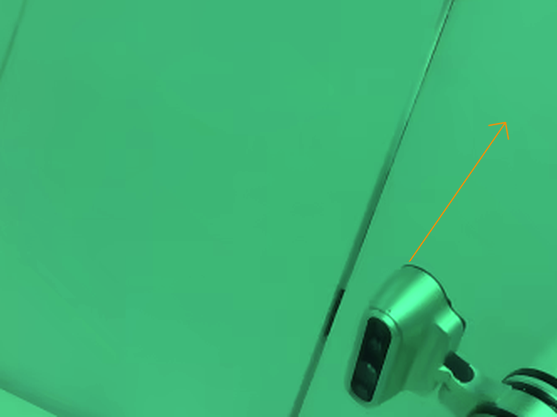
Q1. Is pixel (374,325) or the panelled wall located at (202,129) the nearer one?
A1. Pixel (374,325)

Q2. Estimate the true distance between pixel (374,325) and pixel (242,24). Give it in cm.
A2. 34.7cm

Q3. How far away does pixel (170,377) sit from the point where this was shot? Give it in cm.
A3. 87.8cm

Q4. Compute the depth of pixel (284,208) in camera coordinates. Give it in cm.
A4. 85.9cm

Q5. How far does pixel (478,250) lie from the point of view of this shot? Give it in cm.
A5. 81.7cm

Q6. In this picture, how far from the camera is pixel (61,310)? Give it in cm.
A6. 90.8cm

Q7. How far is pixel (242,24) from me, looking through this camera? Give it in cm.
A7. 87.7cm

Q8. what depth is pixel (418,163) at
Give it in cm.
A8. 83.2cm

